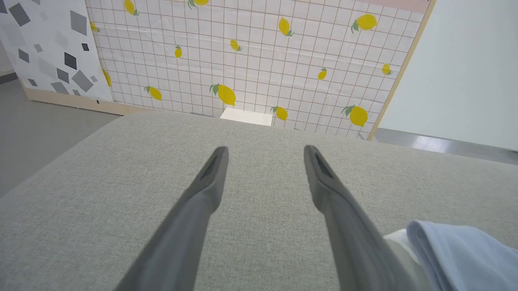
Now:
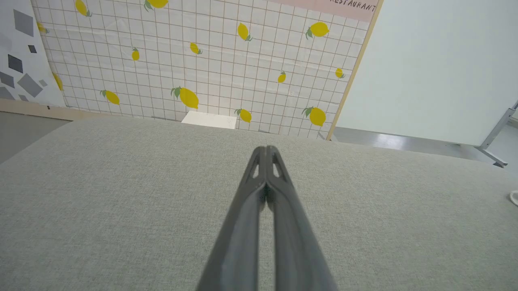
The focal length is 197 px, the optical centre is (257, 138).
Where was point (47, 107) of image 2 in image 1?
[97, 102]
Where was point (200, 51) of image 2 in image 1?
[239, 48]
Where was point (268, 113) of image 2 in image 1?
[306, 111]
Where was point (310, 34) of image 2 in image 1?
[356, 28]
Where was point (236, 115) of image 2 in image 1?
[272, 113]
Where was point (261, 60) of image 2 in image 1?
[301, 55]
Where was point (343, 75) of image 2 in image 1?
[390, 71]
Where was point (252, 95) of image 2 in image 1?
[289, 92]
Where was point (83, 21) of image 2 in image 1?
[131, 20]
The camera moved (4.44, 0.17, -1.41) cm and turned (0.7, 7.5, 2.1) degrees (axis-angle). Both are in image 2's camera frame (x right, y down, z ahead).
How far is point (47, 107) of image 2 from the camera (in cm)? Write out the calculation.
Match in image 1: (97, 102)
Lens distortion: too large to triangulate
Estimated depth: about 90.2 cm
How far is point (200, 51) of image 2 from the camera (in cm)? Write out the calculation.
Match in image 1: (239, 48)
Lens distortion: small
With the camera's turn undone = (239, 48) rotated by (-0.7, -7.5, -2.1) degrees = (209, 50)
Disparity in x = 209 - 200 = 9 px, too small to triangulate
Estimated depth: about 77.8 cm
